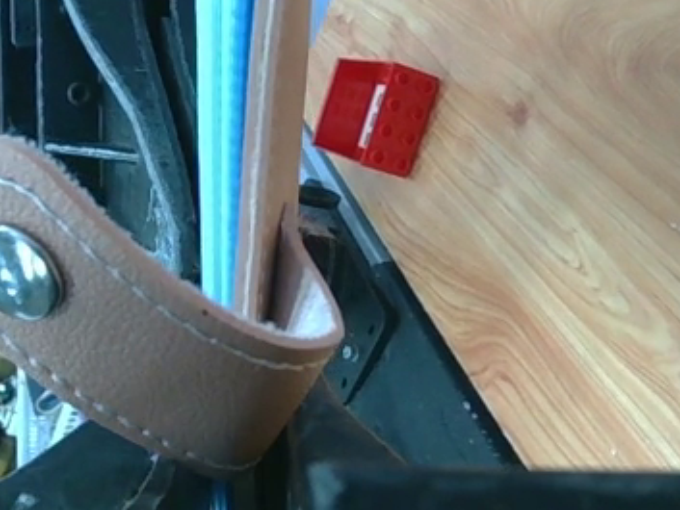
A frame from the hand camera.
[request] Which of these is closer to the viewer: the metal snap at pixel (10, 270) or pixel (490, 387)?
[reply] metal snap at pixel (10, 270)
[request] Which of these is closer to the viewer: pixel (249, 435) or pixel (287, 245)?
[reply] pixel (249, 435)
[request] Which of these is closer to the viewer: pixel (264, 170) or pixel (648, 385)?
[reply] pixel (264, 170)
